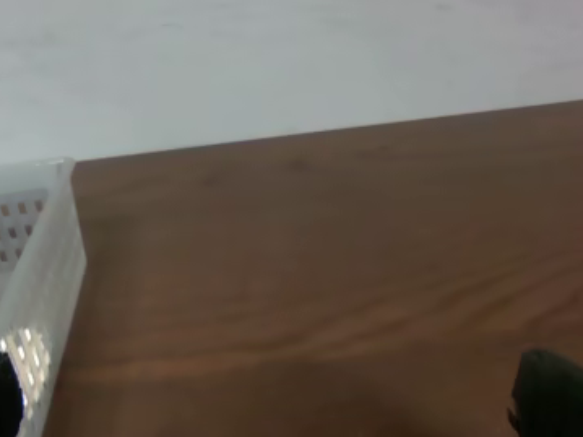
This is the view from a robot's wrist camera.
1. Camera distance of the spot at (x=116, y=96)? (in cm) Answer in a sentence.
Relative to the camera, the spot at (x=116, y=96) sits at a depth of 56.3 centimetres.
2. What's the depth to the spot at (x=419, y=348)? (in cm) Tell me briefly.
The depth of the spot at (x=419, y=348) is 33.8 centimetres.
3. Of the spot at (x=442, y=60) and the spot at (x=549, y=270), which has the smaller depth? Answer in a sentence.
Between the spot at (x=549, y=270) and the spot at (x=442, y=60), the nearer to the camera turns out to be the spot at (x=549, y=270).
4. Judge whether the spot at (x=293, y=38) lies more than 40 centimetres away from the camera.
yes
